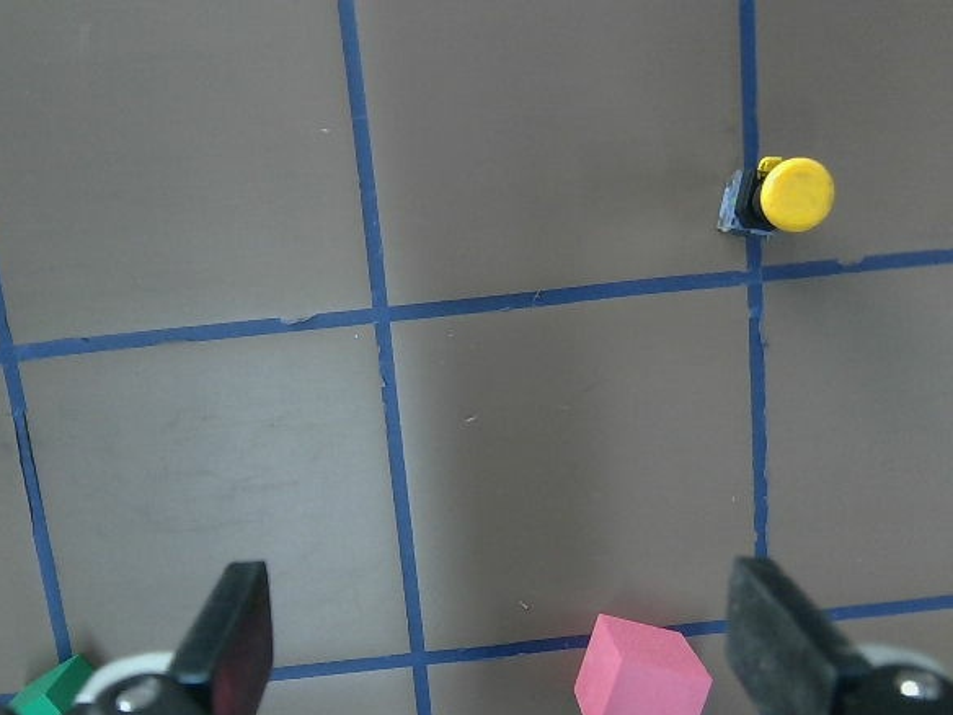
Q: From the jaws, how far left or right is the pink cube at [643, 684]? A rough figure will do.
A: right by 10 cm
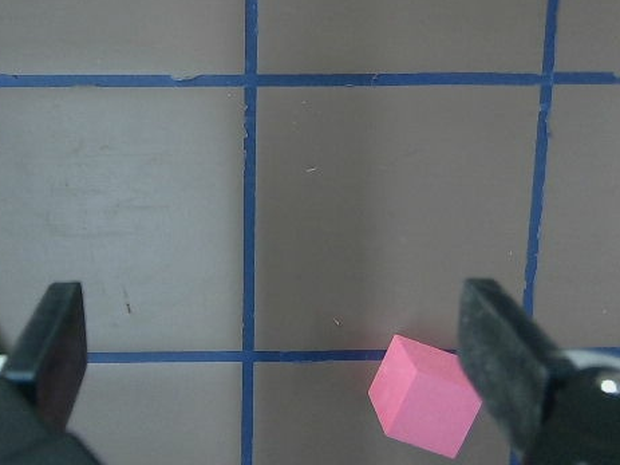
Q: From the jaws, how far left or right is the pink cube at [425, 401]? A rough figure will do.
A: right by 13 cm
